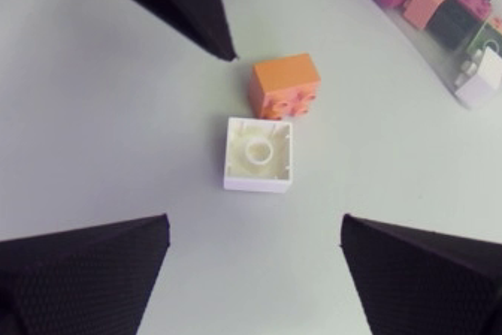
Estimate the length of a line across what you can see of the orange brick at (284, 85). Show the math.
True span ≈ 3.1 cm
Edge pixels: (279, 58), (290, 114)
Span in pixels = √((290 − 279)² + (114 − 58)²) = 57 px
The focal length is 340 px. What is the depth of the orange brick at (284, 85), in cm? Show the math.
Distance = focal length × true span ÷ span in pixels = 340 × 3.1 ÷ 57 = 18.5 cm
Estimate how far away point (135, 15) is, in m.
0.21
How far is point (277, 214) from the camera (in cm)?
17.3
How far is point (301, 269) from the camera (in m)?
0.16
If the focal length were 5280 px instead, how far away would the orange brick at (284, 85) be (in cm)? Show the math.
Distance = focal length × true span ÷ span in pixels = 5280 × 3.1 ÷ 57 = 287.2 cm
